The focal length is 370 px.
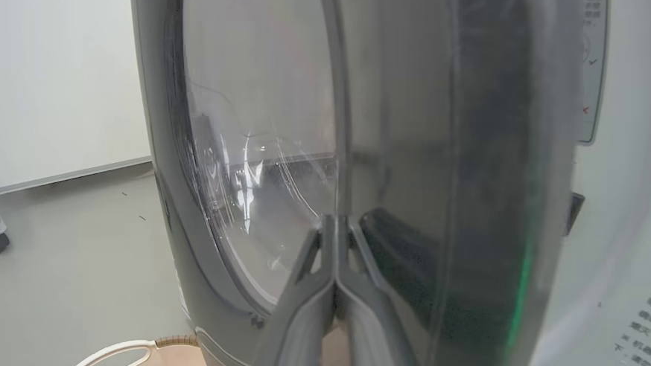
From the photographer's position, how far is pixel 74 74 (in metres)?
0.909

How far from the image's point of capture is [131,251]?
0.838 metres

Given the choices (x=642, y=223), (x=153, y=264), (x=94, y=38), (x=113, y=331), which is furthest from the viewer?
(x=94, y=38)

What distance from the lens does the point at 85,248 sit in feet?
2.744

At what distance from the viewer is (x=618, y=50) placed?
13.3 centimetres

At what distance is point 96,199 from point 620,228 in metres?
1.232

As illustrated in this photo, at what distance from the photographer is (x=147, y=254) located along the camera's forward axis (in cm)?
83.1

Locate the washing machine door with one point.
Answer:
(247,112)

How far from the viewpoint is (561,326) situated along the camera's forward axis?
155mm

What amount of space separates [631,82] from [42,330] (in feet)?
2.689

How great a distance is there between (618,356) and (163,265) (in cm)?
82.6

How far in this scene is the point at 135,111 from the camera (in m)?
1.037

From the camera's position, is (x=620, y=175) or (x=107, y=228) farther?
(x=107, y=228)

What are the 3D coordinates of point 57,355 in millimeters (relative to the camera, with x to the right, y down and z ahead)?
(-441, 283, 551)

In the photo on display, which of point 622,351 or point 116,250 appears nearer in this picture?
point 622,351

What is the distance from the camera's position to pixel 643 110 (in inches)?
5.08

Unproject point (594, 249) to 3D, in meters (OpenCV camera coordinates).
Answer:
(0.109, 0.027, 0.145)

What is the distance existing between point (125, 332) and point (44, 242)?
1.394 ft
